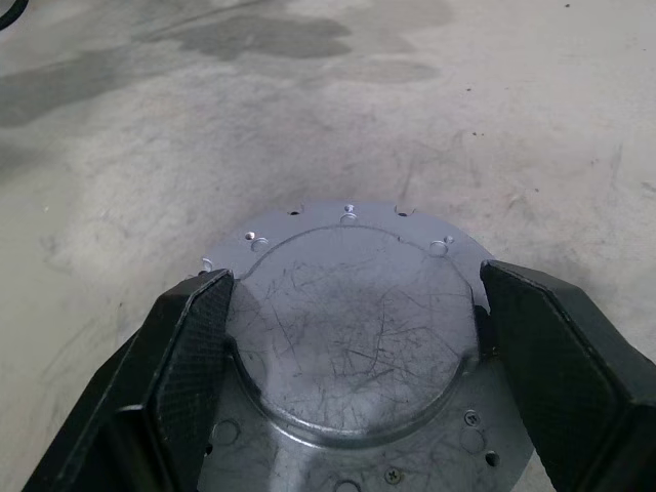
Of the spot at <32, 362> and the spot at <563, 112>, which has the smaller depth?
spot at <32, 362>

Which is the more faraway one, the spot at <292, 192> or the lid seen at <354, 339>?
spot at <292, 192>

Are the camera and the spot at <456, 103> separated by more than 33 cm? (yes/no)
No.

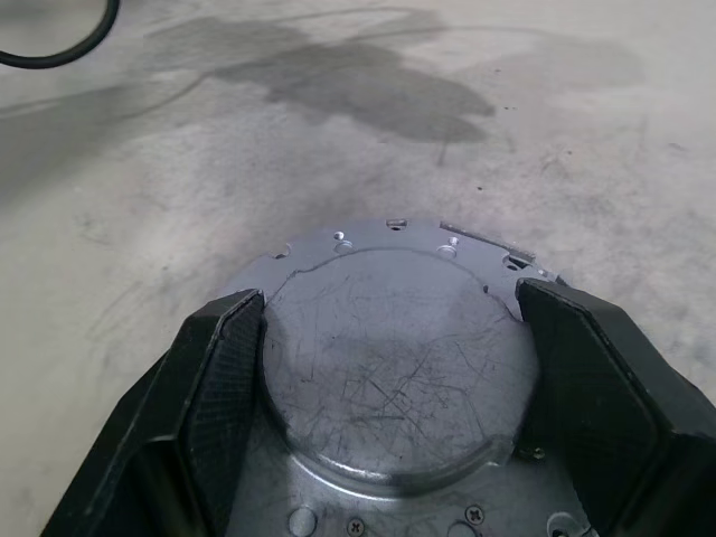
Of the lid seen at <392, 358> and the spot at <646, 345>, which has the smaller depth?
spot at <646, 345>

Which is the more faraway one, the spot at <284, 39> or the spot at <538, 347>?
spot at <284, 39>

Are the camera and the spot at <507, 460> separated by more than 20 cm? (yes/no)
No.

